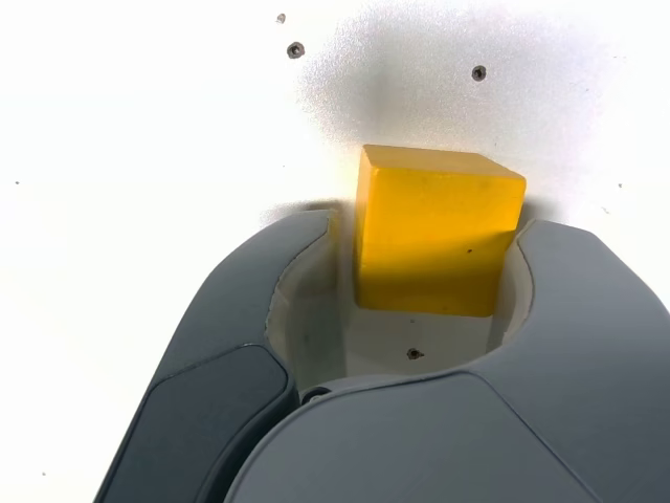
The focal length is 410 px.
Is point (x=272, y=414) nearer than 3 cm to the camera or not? nope
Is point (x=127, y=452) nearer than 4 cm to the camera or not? nope
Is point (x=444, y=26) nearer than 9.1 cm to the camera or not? nope
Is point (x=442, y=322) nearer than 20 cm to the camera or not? yep
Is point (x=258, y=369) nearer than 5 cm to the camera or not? nope
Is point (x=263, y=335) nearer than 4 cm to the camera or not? nope
